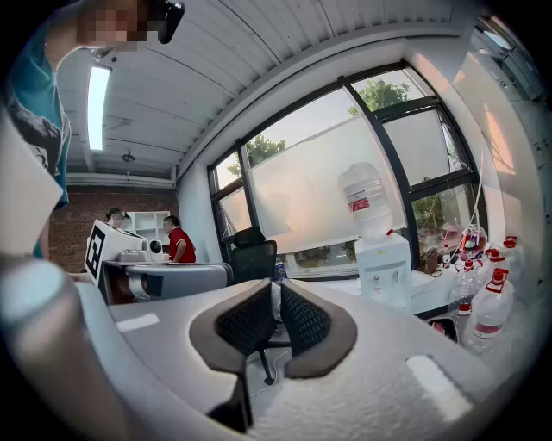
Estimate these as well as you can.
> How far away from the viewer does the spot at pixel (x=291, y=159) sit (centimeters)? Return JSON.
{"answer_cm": 149.3}
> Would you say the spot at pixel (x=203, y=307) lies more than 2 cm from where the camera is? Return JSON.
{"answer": true}
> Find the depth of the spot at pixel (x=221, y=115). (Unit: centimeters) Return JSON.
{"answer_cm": 149.9}
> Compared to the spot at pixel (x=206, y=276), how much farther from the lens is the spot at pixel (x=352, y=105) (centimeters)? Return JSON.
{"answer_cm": 94.8}
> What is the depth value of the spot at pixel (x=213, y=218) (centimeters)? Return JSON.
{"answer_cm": 224.6}
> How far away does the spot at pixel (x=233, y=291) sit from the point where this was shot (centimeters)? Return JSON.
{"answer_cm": 7.6}
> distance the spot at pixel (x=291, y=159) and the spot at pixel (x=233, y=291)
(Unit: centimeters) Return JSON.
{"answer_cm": 161.8}
